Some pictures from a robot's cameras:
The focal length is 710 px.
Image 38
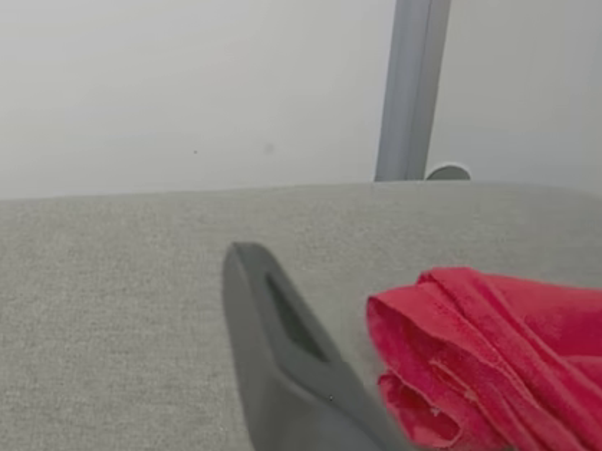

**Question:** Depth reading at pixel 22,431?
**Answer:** 10.9 in

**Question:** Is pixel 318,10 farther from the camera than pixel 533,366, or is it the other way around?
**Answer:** pixel 318,10

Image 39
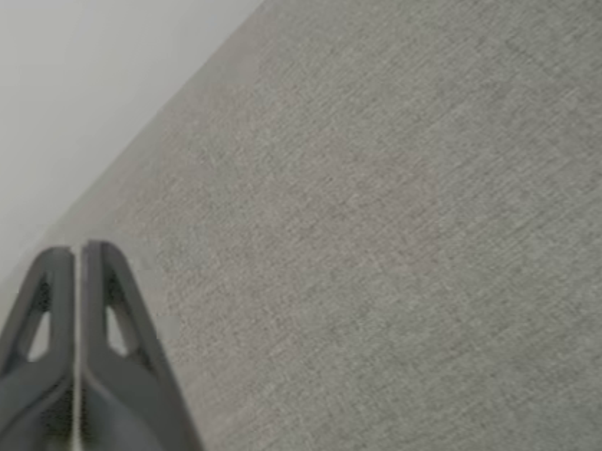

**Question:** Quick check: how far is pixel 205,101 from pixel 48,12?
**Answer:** 6.5 in

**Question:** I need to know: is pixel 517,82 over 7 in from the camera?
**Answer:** yep

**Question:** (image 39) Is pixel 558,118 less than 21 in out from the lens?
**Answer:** yep

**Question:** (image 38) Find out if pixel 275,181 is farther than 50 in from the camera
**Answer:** nope

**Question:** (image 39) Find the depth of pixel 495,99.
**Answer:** 9.5 in

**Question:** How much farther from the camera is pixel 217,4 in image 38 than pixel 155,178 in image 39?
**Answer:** 8.3 in

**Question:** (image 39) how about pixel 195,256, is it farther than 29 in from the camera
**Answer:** nope

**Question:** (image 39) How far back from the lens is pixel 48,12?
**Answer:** 17.8 in

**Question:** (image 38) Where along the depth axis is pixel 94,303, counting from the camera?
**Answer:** 13.7 in

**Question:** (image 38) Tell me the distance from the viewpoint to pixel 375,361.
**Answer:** 13.4 in

